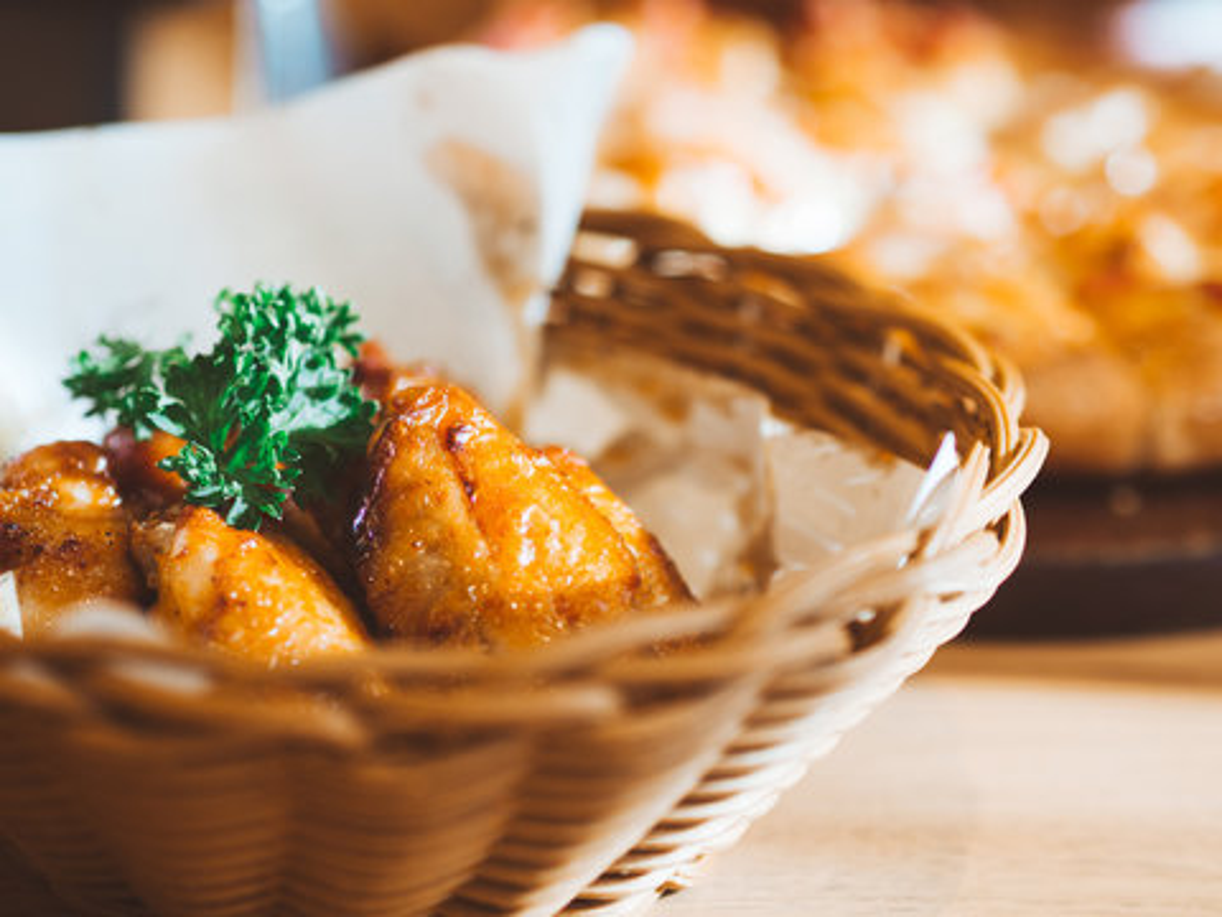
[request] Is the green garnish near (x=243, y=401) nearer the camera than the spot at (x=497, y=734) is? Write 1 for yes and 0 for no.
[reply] 0
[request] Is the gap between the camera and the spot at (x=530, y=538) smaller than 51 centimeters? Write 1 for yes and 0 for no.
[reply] 1
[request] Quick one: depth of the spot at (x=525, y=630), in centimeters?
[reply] 34.5 centimeters
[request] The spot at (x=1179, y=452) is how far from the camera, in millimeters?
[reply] 541 millimeters
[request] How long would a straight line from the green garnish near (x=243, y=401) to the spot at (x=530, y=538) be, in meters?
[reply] 0.063 meters
